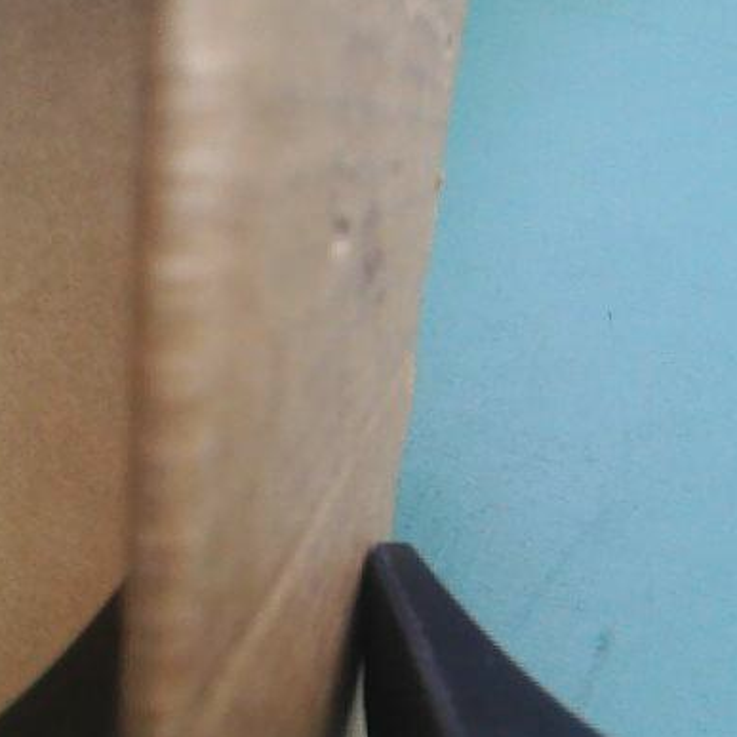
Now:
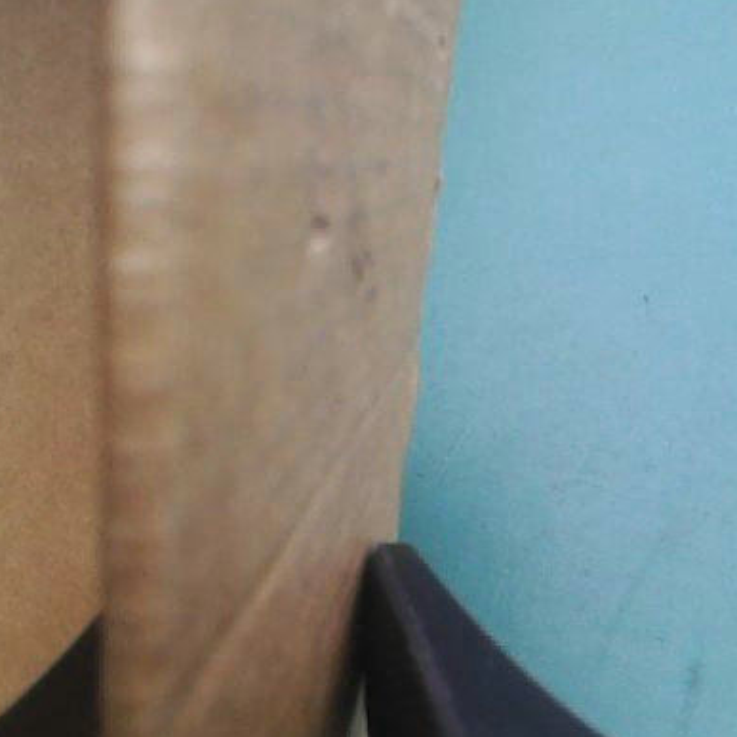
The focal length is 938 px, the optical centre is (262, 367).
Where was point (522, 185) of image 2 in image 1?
[512, 201]
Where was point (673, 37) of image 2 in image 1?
[660, 89]
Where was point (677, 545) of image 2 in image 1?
[604, 529]
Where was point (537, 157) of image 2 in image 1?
[528, 177]
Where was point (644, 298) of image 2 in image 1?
[605, 313]
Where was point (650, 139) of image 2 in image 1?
[628, 176]
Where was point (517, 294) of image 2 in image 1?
[494, 295]
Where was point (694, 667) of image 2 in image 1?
[605, 634]
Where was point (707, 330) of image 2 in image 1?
[655, 347]
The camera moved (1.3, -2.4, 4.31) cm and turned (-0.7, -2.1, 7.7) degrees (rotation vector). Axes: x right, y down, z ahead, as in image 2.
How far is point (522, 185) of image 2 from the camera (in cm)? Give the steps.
Match in image 1: (512, 201)
Lens distortion: small
Without the rotation = (512, 201) rotated by (0.7, 2.1, -7.7) degrees = (524, 153)
Shift in y = 153 - 185 = -32 px
Pixels from centre = 153 - 367 = -214 px
Depth = (focal length * move down - pixels from centre * move ahead) / shift = (938 * (-2.4) - (-214) * 4.31) / (-32) = (-2251.2 - (-922.34)) / (-32) = -1328.86 / (-32) = 41.5 cm
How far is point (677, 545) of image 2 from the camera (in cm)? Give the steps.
Match in image 1: (604, 529)
Lens distortion: small
Without the rotation = (604, 529) rotated by (0.7, 2.1, -7.7) degrees = (661, 469)
Shift in y = 469 - 545 = -76 px
Pixels from centre = 469 - 367 = 102 px
Depth = (focal length * move down - pixels from centre * move ahead) / shift = (938 * (-2.4) - 102 * 4.31) / (-76) = (-2251.2 - 439.62) / (-76) = -2690.82 / (-76) = 35.4 cm
